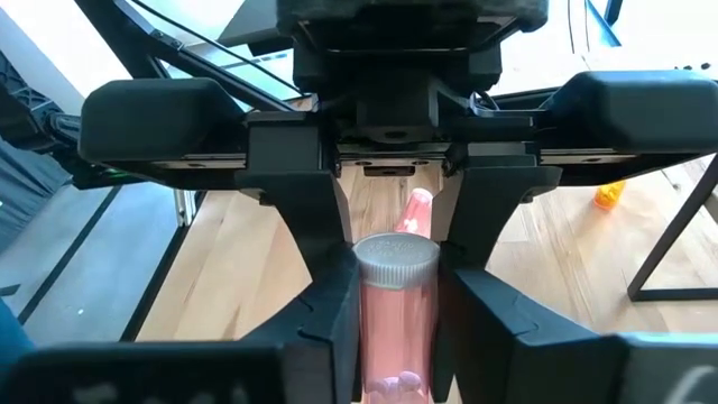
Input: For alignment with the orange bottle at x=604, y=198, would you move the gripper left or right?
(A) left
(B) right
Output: B
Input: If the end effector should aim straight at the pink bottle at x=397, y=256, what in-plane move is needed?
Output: left: 0.002 meters, then up: 0.005 meters
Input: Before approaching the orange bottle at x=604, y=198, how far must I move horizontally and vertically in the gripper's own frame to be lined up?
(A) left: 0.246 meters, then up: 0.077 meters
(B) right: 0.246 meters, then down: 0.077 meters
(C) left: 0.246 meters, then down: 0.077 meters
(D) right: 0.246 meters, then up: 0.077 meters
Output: B
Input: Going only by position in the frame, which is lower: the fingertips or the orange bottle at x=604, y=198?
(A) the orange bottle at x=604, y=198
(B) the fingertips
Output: B
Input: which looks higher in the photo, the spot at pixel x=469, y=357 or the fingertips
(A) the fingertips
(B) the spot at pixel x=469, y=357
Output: A
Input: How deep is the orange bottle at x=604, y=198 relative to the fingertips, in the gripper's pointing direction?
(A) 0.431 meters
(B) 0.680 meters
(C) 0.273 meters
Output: C
